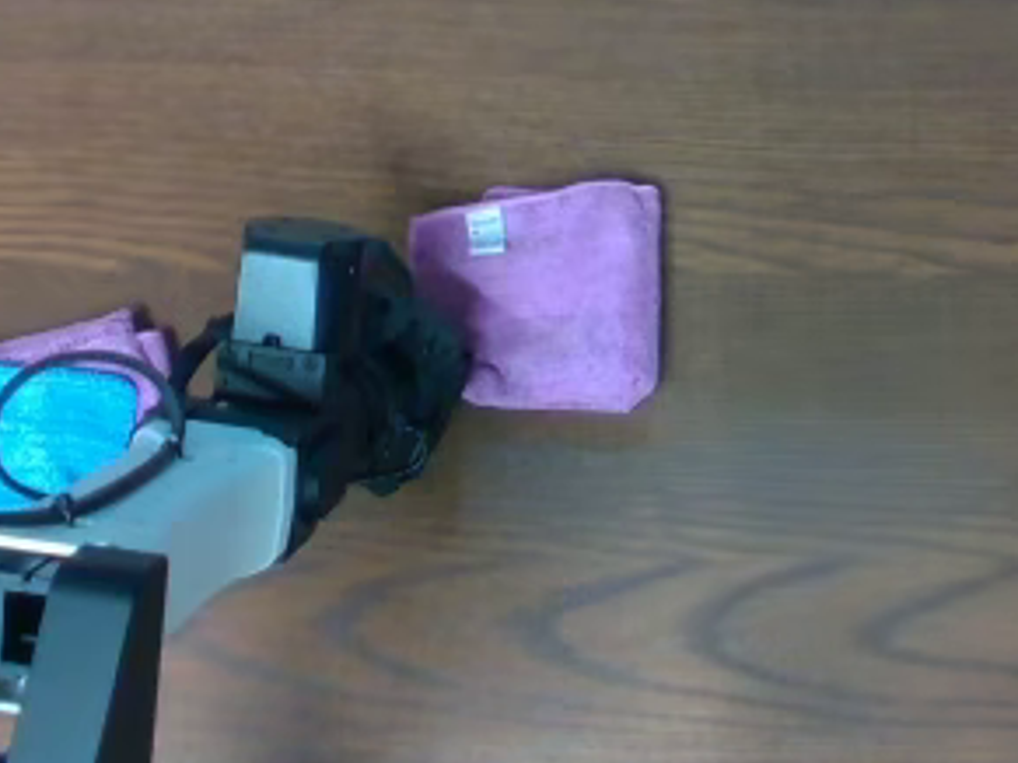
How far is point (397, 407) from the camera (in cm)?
81.8
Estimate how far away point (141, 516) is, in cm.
54.0
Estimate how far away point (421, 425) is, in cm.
84.8
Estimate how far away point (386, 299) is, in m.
0.841
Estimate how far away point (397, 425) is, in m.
0.822
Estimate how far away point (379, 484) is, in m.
0.864
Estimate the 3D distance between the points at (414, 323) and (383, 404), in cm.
5.4
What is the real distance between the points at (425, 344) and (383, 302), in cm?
3.2
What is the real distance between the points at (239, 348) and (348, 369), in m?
0.079
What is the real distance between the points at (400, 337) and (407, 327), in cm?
0.7
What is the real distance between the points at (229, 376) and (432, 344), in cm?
13.2
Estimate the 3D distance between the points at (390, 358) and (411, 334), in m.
0.018
